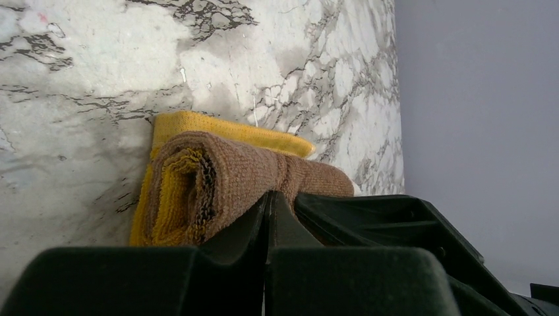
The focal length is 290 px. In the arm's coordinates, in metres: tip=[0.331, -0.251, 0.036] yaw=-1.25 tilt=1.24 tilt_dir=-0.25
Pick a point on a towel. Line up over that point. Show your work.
Towel: at (212, 174)
Spot straight below the gripper: (226, 195)
Gap right in the picture ~ -0.049 m
Gap up in the picture ~ 0.012 m
Picture right, in the arm's axes = (cos(yaw), sin(yaw)) = (cos(-1.25), sin(-1.25)) = (0.315, -0.949)
Picture up, in the arm's axes = (-sin(yaw), cos(yaw)) = (0.949, 0.315)
Move = gap right * picture right + gap up * picture up = -0.049 * (0.315, -0.949) + 0.012 * (0.949, 0.315) = (-0.004, 0.050) m
Goal = tip + move = (0.331, -0.251) + (-0.004, 0.050) = (0.327, -0.201) m
Length of the move = sqrt((-0.004)**2 + 0.050**2) = 0.050 m
Lined up before the move (within 0.02 m)? 0.050 >= 0.02, so no
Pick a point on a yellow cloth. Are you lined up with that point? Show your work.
Yellow cloth: at (179, 122)
Spot straight below the gripper: (226, 195)
Gap right in the picture ~ -0.045 m
Gap up in the picture ~ 0.034 m
Picture right, in the arm's axes = (cos(yaw), sin(yaw)) = (cos(-1.25), sin(-1.25)) = (0.315, -0.949)
Picture up, in the arm's axes = (-sin(yaw), cos(yaw)) = (0.949, 0.315)
Move = gap right * picture right + gap up * picture up = -0.045 * (0.315, -0.949) + 0.034 * (0.949, 0.315) = (0.018, 0.053) m
Goal = tip + move = (0.331, -0.251) + (0.018, 0.053) = (0.349, -0.198) m
Length of the move = sqrt(0.018**2 + 0.053**2) = 0.056 m
Lined up (within 0.02 m)? 0.056 >= 0.02, so no
